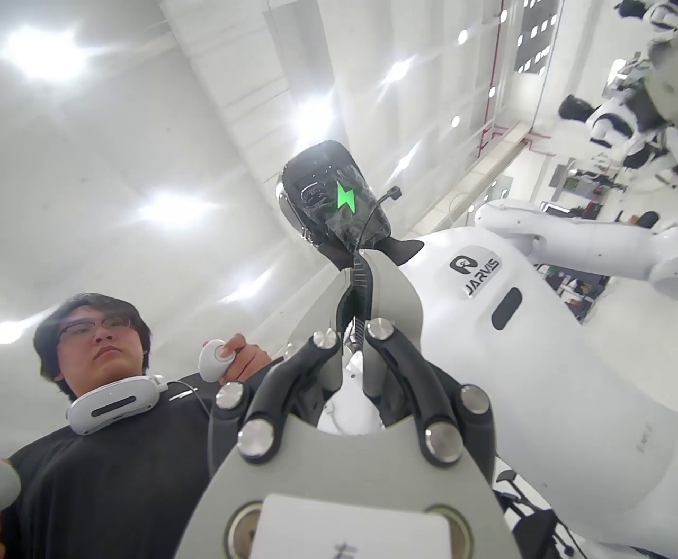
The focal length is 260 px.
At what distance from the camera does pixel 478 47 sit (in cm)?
421.1

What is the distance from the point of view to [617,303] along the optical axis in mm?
3277

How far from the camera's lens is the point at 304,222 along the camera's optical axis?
17.76 inches

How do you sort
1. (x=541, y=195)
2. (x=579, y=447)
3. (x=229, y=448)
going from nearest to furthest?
1. (x=229, y=448)
2. (x=579, y=447)
3. (x=541, y=195)

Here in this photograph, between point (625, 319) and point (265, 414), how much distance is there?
4.227m

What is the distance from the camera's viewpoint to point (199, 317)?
3653 mm

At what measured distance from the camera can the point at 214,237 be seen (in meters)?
3.250

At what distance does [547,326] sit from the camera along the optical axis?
331 mm

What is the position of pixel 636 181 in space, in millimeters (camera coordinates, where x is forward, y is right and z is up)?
(3762, 4401, 1335)

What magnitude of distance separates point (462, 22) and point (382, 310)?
18.162ft

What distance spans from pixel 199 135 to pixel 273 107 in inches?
36.06

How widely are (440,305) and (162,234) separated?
11.481 ft

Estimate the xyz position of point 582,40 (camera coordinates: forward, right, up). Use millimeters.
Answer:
(3913, 3808, 3785)

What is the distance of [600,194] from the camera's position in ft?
14.248

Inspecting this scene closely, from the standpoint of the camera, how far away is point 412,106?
4.049 m

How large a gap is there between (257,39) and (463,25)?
3.285 metres

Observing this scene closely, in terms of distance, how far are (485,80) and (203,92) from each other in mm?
4961

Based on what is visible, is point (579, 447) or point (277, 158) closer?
point (579, 447)

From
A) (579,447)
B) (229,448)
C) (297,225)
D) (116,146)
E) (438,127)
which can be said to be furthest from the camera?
(438,127)

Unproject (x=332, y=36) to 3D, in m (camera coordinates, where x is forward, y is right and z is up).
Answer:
(2.883, -0.229, 2.712)

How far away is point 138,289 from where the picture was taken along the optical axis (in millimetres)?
2987

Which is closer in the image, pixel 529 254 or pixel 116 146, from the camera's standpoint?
pixel 529 254

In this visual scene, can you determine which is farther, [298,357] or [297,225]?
[297,225]
